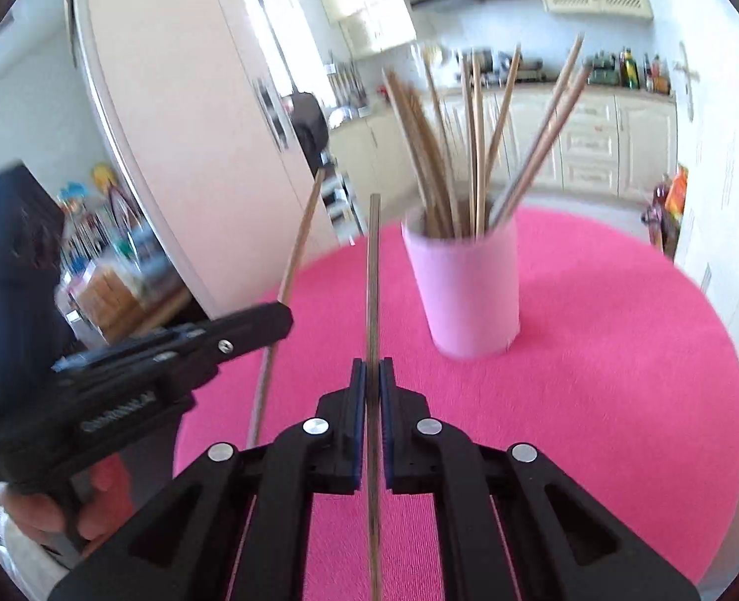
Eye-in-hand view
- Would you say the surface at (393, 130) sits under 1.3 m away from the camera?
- no
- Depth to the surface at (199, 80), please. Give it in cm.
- 33.6 cm
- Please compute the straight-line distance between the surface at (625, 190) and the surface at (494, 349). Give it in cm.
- 197.5 cm
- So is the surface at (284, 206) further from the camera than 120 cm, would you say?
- no
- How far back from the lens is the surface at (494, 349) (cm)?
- 22.7 cm
